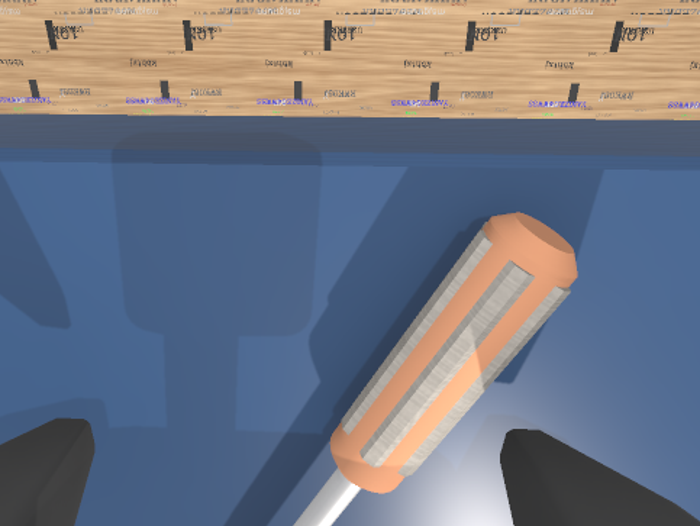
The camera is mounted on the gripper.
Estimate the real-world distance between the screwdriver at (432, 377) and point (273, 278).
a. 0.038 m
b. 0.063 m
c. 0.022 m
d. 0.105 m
a. 0.038 m
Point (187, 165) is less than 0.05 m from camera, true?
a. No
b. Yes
a. No
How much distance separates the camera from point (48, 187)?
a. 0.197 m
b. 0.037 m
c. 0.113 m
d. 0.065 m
c. 0.113 m
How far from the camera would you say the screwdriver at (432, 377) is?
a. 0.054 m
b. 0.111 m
b. 0.111 m
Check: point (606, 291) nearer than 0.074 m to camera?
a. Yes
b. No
b. No
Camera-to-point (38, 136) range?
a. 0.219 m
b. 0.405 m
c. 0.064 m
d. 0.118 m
d. 0.118 m
